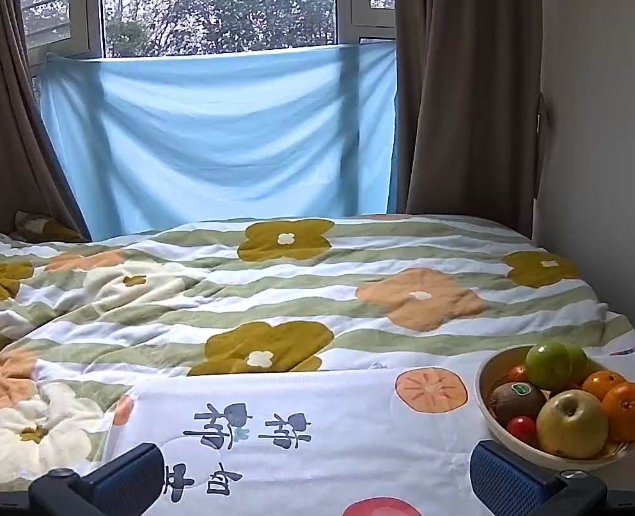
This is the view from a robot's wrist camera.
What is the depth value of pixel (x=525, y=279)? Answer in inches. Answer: 44.4 in.
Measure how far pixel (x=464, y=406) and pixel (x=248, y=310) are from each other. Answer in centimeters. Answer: 64.0 cm.
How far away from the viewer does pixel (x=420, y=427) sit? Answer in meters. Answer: 0.448 m.
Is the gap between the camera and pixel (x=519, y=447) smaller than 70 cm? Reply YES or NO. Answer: YES.
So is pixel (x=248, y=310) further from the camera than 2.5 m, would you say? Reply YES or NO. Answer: NO.
